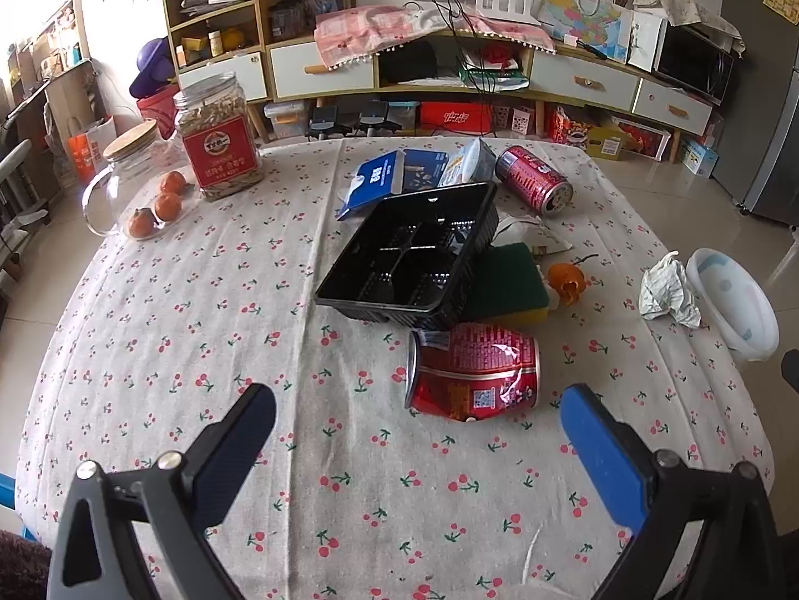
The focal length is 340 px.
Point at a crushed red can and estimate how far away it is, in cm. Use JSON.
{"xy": [473, 371], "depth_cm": 20.7}
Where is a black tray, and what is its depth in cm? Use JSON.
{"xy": [404, 266], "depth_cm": 23.4}
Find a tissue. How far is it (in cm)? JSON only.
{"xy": [667, 291], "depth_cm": 22.3}
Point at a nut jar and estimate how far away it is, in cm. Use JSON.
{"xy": [210, 118], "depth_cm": 30.6}
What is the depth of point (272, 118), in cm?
110.6
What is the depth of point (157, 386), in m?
0.211
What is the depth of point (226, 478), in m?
0.070
